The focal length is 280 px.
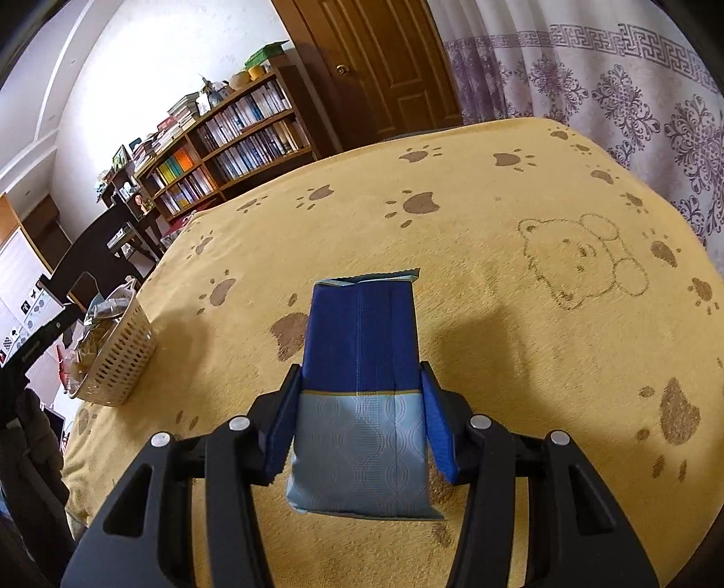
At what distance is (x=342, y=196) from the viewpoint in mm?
344

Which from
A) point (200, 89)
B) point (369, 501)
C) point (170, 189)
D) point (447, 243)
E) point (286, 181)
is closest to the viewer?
point (369, 501)

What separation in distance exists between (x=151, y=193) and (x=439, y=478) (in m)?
2.724

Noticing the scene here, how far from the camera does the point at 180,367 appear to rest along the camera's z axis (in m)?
0.240

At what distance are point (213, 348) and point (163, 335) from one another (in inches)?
4.74

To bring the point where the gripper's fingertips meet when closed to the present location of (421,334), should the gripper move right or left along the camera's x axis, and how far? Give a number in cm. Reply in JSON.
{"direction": "right", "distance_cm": 3.8}

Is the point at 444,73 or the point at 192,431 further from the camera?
the point at 444,73

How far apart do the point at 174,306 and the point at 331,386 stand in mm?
330

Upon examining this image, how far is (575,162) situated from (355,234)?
28.9 cm

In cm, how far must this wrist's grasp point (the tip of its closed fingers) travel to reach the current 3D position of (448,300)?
8.8

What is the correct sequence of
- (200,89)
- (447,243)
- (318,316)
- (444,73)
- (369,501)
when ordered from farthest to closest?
(200,89), (444,73), (447,243), (318,316), (369,501)

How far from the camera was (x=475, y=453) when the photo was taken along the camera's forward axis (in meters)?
0.066

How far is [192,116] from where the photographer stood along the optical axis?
1.253m

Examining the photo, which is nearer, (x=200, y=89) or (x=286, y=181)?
(x=286, y=181)

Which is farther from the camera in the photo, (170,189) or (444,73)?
(170,189)

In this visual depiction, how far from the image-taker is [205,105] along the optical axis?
4.077ft

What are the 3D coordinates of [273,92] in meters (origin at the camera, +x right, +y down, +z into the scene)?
(-0.484, -1.159, 1.195)

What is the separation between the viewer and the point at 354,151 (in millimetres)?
448

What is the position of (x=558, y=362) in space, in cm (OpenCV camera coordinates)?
(11.3, 3.6, 12.6)

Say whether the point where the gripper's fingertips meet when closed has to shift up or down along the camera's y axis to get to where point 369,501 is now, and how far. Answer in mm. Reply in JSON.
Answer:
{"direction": "down", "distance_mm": 33}

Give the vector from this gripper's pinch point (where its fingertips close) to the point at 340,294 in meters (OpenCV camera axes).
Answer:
(-0.010, -0.038, 0.005)

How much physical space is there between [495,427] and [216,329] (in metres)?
0.268

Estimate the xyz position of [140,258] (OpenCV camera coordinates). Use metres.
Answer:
(-2.735, -0.487, 2.640)

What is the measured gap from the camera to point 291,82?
1.168 metres

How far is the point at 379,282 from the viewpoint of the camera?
138 mm

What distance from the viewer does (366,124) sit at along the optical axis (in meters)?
1.439

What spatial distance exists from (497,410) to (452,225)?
164 millimetres
